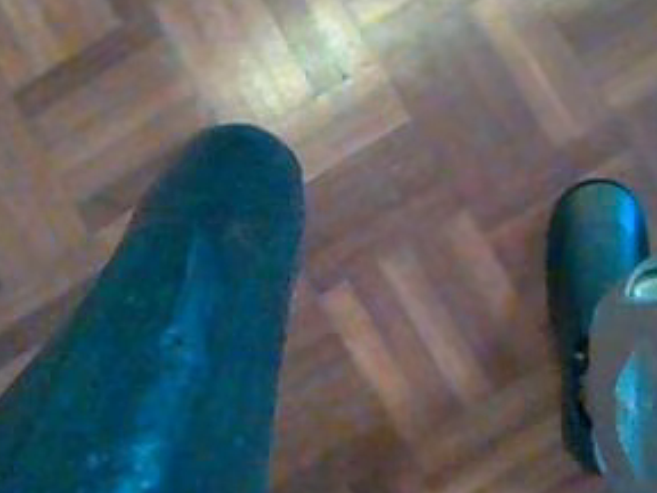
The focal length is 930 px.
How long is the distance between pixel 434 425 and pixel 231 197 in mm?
623

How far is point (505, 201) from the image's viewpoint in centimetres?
66.4

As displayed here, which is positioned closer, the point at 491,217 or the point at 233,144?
the point at 233,144

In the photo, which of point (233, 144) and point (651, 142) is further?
point (651, 142)

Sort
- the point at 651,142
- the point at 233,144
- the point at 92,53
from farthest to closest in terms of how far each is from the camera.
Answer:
the point at 92,53, the point at 651,142, the point at 233,144

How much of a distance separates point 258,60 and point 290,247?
0.62 m

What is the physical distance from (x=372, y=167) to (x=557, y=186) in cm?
13.7

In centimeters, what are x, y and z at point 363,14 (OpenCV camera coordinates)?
(2.4, -17.3, 67.7)

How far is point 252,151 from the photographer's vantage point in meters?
0.10

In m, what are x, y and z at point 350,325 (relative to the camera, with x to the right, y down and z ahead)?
(0.016, 0.057, 0.695)

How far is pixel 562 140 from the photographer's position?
652 millimetres

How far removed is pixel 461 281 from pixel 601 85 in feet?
0.58

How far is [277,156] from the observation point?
0.10 metres

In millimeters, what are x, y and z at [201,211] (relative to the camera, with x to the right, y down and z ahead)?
(-11, -3, 81)

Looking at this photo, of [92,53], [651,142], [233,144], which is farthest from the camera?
[92,53]

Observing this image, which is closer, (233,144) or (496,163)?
(233,144)

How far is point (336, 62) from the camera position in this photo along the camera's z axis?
2.241 feet

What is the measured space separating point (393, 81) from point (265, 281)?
1.997 feet

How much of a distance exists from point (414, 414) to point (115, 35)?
364 millimetres

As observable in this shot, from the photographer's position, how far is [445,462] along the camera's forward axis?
687mm

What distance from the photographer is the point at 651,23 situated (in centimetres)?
63.4

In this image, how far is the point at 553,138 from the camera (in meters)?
0.65

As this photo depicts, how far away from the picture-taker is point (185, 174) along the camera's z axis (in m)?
0.09
